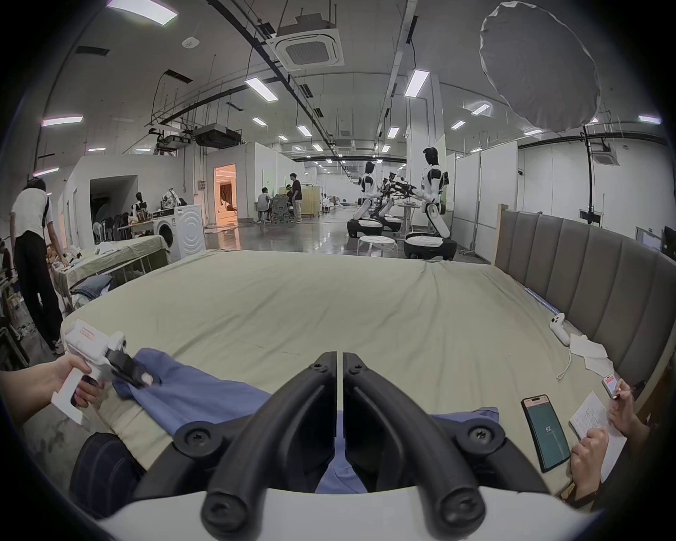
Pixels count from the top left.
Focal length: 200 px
Query: What distance is the spot at (275, 230) from the camera at (feet)? Format: JSON
Result: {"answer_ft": 17.9}
Query: Order the spot at (212, 268) and the spot at (318, 170) by distance to the camera: which is closest? Format: JSON
Result: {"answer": "spot at (212, 268)"}
Query: How far from the camera would you say the spot at (171, 222) is (feet)? Format: JSON
Result: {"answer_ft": 6.7}
Query: Quick one: the spot at (401, 155) nearer the lens than the spot at (479, 159)? Format: JSON
Result: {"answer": false}
Query: How far is the spot at (445, 352) from where the picture was taken (feet)? Format: JSON
Result: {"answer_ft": 1.3}
Query: Q: distance between the spot at (479, 159) and the spot at (275, 230) (feet)? Format: JSON
Result: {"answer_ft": 16.9}
